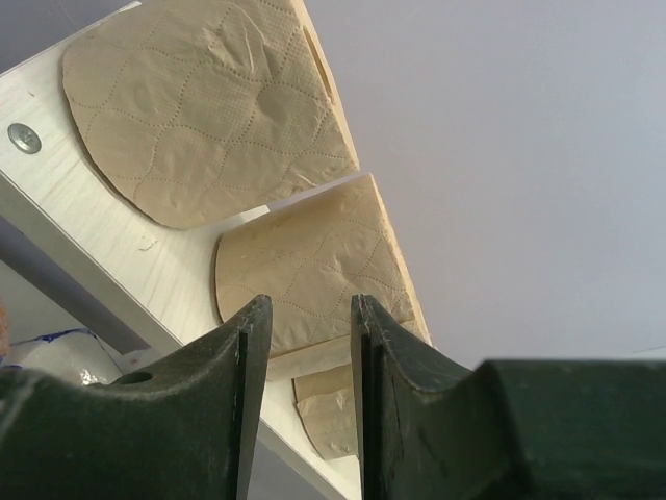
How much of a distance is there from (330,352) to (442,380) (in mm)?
179

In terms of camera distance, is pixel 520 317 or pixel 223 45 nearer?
pixel 223 45

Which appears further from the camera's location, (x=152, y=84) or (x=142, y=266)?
(x=142, y=266)

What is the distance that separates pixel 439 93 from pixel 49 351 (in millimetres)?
386

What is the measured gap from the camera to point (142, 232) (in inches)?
7.97

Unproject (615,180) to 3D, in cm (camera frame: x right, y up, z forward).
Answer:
(29.2, 7.6, 41.9)

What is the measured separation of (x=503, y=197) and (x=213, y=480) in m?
0.417

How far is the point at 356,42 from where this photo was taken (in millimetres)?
329

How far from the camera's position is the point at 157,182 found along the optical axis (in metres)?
0.193

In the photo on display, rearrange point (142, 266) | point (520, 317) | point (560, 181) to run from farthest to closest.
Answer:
point (520, 317) > point (560, 181) > point (142, 266)

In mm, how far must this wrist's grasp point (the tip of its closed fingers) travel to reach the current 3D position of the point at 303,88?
87

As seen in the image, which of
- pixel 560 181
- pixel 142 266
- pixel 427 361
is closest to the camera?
pixel 427 361

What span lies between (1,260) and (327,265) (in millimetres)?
399

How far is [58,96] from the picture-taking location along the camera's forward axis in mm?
175

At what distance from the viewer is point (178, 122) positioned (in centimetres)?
17.7

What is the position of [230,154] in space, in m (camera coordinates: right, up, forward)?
(-0.047, 0.045, 0.187)

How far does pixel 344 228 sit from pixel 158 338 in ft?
0.364

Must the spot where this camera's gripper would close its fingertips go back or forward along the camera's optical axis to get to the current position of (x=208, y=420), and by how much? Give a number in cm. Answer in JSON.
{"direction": "back", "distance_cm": 8.1}

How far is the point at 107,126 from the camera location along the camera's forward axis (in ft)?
0.583

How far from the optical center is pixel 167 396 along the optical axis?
0.050 metres

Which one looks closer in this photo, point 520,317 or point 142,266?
point 142,266

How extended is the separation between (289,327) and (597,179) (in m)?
0.370

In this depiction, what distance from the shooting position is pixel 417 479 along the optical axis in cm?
6.3

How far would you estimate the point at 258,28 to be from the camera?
0.520 feet

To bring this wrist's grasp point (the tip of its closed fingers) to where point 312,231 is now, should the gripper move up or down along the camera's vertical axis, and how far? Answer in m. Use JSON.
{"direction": "up", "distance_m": 0.029}

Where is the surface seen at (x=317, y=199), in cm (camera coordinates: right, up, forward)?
(-1.0, 3.3, 25.0)

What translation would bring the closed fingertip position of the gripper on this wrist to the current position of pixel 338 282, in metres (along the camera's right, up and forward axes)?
(0.011, 0.001, 0.075)
